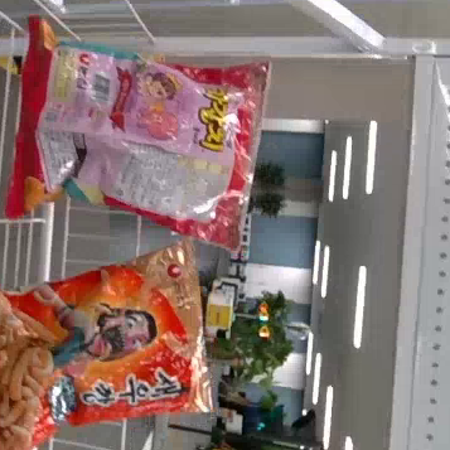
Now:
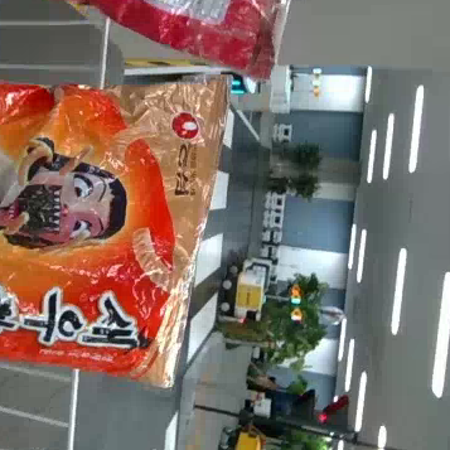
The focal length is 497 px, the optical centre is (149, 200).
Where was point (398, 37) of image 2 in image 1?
[343, 100]
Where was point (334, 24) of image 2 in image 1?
[289, 91]
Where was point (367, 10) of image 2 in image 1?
[315, 82]
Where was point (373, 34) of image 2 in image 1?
[322, 98]
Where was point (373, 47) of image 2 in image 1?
[323, 107]
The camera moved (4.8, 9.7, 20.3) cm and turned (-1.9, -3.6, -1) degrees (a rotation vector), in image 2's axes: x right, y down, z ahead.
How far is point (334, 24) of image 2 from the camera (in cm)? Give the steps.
In image 1: (289, 91)
Lens distortion: small
Corrected for the turn = (289, 91) rotated by (1.9, 3.6, 1) degrees = (327, 74)
Shift in y = 74 - 24 = 50 px
Pixels from centre = 74 - 200 = -126 px
Depth = (focal length * move down - pixels from centre * move ahead) / shift = (497 * 9.7 - (-126) * 20.3) / 50 = (4820.9 - (-2557.8)) / 50 = 7378.7 / 50 = 147.6 cm
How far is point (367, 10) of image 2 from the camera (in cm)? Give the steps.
In image 1: (315, 82)
Lens distortion: small
Corrected for the turn = (315, 82) rotated by (1.9, 3.6, 1) degrees = (354, 65)
Shift in y = 65 - 10 = 55 px
Pixels from centre = 65 - 200 = -135 px
Depth = (focal length * move down - pixels from centre * move ahead) / shift = (497 * 9.7 - (-135) * 20.3) / 55 = (4820.9 - (-2740.5)) / 55 = 7561.4 / 55 = 137.5 cm
